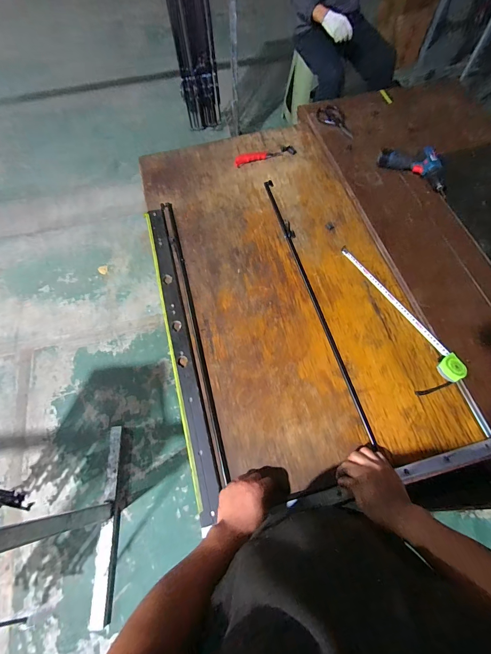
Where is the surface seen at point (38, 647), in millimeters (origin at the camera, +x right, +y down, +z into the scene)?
(-776, 1202, 1125)

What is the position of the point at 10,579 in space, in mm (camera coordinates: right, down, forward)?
(-931, 1001, 1188)

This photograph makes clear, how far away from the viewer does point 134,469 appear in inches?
52.64

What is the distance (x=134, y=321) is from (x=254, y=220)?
1000 mm

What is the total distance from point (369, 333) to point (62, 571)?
1.511 metres

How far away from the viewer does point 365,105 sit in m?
1.253

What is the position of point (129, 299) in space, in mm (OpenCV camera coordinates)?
(-655, -156, 1699)

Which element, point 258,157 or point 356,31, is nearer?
point 258,157

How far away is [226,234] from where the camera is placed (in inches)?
36.60

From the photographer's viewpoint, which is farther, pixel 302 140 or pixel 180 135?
pixel 180 135

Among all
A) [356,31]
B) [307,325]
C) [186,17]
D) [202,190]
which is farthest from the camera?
[356,31]

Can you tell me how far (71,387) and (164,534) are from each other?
81.9 centimetres

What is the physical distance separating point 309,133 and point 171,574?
1288mm

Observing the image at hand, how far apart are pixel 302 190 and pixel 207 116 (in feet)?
3.976

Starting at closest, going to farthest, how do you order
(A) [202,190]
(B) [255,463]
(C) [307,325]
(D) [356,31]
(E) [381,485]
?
(E) [381,485] → (B) [255,463] → (C) [307,325] → (A) [202,190] → (D) [356,31]

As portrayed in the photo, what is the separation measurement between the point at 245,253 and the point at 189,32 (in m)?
1.442

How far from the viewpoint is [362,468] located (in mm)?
573

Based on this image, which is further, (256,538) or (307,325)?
(307,325)

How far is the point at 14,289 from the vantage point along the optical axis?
176.1 centimetres

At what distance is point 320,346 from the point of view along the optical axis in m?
0.763

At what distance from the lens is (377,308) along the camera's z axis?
802 mm

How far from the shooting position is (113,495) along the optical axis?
127.8cm

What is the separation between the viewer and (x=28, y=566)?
1.218 metres
